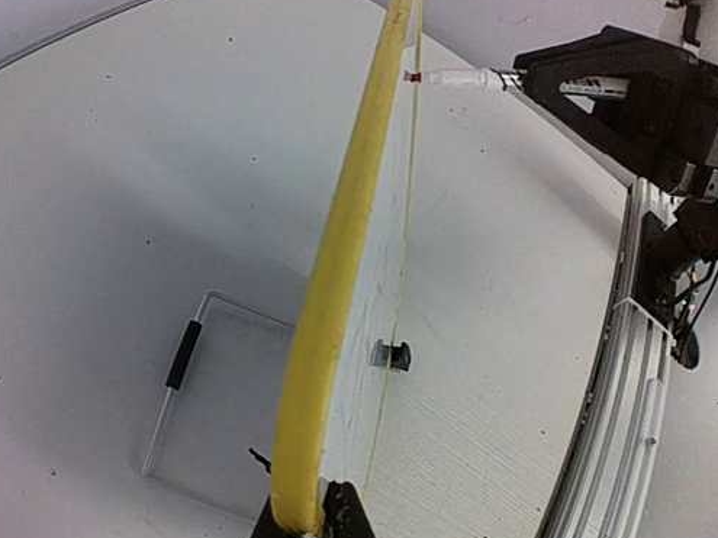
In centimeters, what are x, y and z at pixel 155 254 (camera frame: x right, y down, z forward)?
(-16.5, -1.1, 37.8)

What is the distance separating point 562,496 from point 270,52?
0.587m

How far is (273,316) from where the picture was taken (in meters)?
0.390

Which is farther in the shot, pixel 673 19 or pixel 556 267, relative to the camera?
pixel 556 267

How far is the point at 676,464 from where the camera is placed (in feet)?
1.492

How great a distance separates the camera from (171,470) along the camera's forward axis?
301mm

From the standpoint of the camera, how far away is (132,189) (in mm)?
399

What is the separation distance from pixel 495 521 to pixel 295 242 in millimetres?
296

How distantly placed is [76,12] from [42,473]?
0.543m

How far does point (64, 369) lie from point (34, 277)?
0.081 metres

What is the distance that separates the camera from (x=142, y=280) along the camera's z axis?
0.363 meters

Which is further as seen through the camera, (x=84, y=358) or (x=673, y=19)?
(x=84, y=358)

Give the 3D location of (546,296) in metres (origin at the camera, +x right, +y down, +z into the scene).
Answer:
(0.205, 0.031, 0.517)

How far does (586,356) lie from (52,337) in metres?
0.509

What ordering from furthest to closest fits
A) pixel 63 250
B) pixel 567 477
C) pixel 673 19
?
pixel 567 477, pixel 63 250, pixel 673 19

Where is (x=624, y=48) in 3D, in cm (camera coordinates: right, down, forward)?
(12.1, -9.6, 18.5)

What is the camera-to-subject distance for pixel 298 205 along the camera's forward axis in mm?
457

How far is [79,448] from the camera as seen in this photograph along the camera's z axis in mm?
282

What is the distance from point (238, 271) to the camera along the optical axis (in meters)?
0.399

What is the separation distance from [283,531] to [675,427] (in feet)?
1.904

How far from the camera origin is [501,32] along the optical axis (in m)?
0.714

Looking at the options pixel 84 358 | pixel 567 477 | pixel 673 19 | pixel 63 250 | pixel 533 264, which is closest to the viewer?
pixel 673 19
